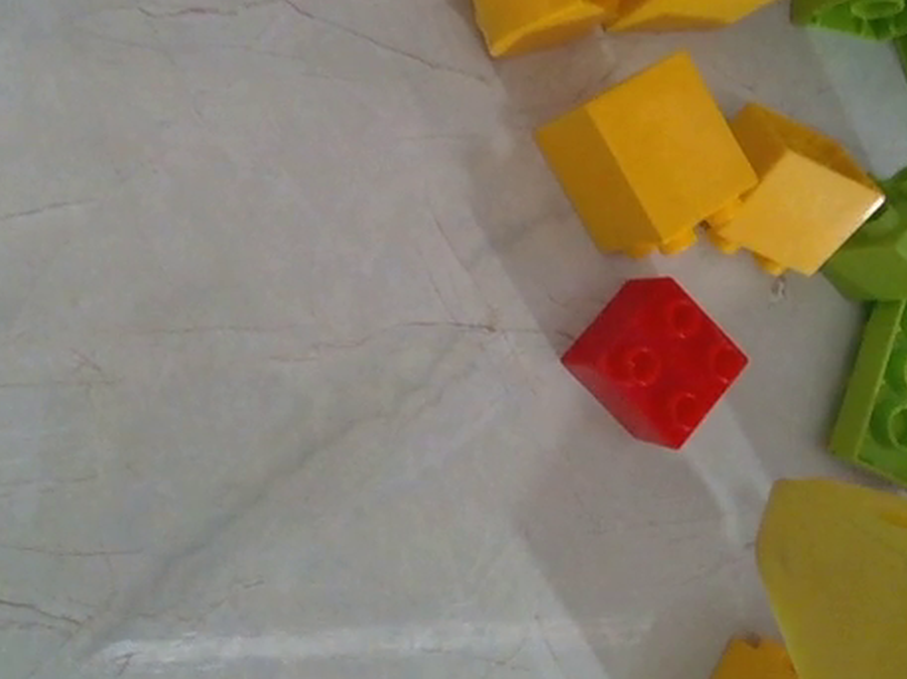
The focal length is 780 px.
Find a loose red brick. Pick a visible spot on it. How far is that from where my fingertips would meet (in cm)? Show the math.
Where the fingertips would meet: at (368, 523), depth ≈ 9.3 cm
Loose red brick: at (655, 360), depth ≈ 19.1 cm
Ahead = object depth − fingertip depth = 19.1 − 9.3 = 9.8 cm
Right of the fingertips ≈ 7.1 cm
Down from the fingertips ≈ -0.3 cm
Straight-line distance = √(ahead² + right² + down²) = √(9.8² + 7.1² + (-0.3)²) = 12.1 cm
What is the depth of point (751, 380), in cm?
22.0
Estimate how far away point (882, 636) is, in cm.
7.3
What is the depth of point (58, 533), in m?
0.18
